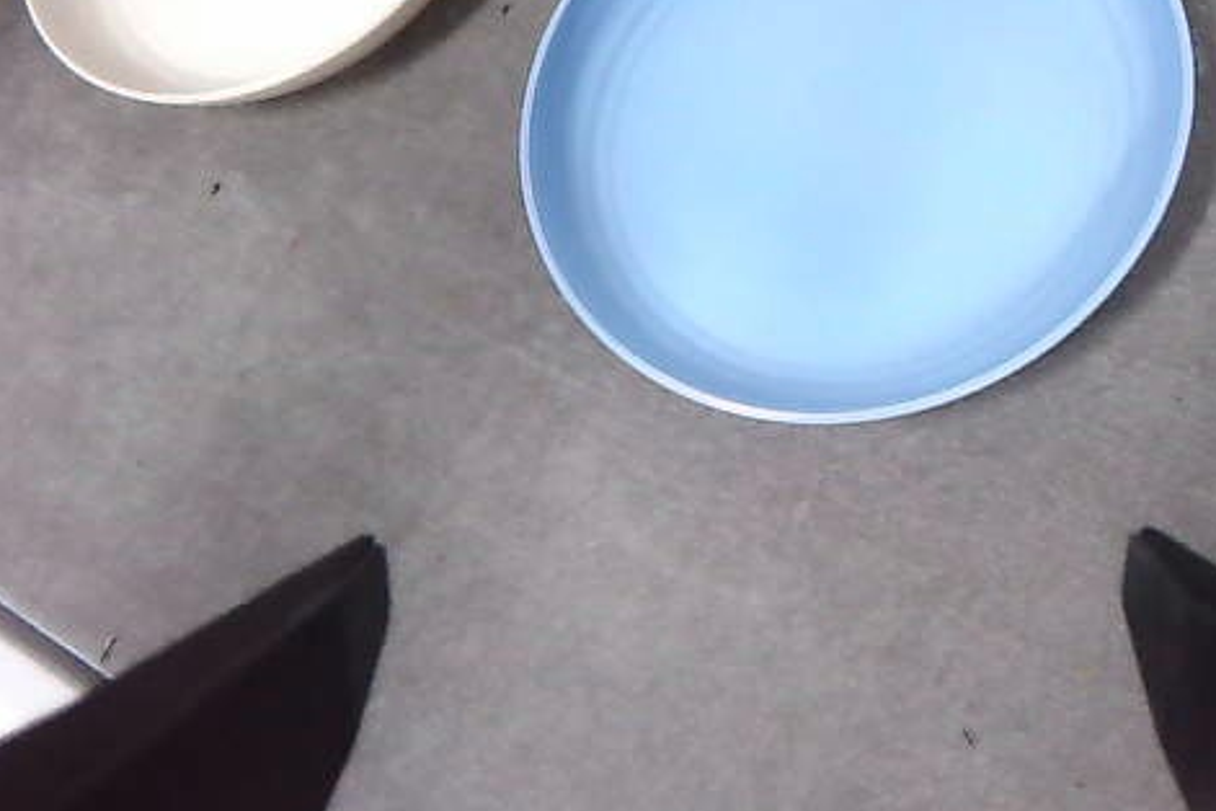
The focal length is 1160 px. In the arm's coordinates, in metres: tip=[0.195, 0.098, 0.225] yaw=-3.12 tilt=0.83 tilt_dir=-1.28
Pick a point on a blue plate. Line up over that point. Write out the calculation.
Blue plate: pixel (858, 112)
Going straight down, the gripper lands at: (975, 713)
Error right in the picture: about -0.022 m
Error up in the picture: about 0.176 m
Picture right, in the arm's axes = (cos(yaw), sin(yaw)) = (cos(-3.12), sin(-3.12)) = (-1.000, -0.022)
Picture up, in the arm's axes = (-sin(yaw), cos(yaw)) = (0.022, -1.000)
Move = error right * picture right + error up * picture up = -0.022 * (-1.000, -0.022) + 0.176 * (0.022, -1.000) = (0.026, -0.176) m
Goal = tip + move = (0.195, 0.098) + (0.026, -0.176) = (0.221, -0.078) m
Distance to move = sqrt(0.026^2 + (-0.176)^2) = 0.178 m
Lined up before the move (within 0.02 m)? 0.178 >= 0.02, so no
